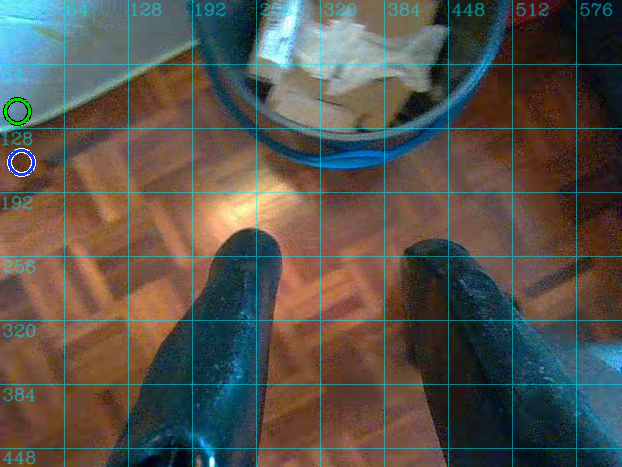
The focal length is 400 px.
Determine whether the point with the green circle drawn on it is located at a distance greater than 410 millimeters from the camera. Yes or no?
Yes
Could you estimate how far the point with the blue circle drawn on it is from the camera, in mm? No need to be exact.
632
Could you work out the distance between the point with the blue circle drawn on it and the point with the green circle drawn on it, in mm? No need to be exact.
143
